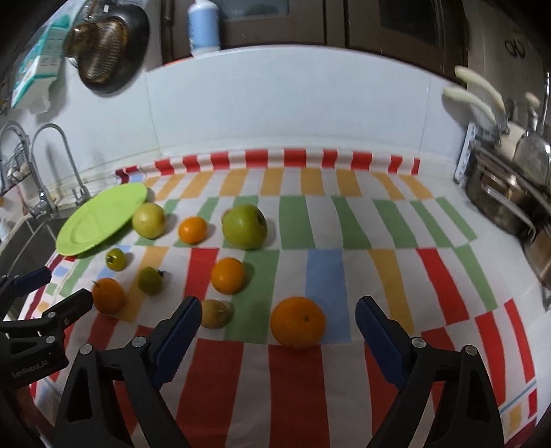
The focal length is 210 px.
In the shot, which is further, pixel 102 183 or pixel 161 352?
pixel 102 183

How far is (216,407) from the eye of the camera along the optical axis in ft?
0.38

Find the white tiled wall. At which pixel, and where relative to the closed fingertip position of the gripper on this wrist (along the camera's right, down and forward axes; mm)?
[276,114], offset (-6, -270, 226)

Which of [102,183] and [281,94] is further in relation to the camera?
[102,183]

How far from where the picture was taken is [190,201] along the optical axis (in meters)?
0.32

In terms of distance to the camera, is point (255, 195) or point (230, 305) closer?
point (230, 305)

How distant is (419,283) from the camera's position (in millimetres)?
192

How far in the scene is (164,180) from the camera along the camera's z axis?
39.9 cm

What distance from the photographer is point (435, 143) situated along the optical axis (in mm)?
356

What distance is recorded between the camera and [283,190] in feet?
1.10

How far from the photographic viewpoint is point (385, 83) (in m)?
0.29

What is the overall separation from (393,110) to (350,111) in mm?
95

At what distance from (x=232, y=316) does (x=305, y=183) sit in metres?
0.25

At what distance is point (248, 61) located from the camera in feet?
0.93

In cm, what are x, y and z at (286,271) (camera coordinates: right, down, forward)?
(0.8, 3.5, 21.5)

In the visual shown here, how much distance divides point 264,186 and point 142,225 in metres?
0.20

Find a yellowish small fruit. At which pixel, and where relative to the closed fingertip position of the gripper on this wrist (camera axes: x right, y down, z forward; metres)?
(216, 313), offset (-0.051, 0.025, 0.030)

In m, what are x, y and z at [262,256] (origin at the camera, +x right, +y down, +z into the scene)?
(-0.018, 0.021, 0.231)

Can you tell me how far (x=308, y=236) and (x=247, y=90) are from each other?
0.966 feet
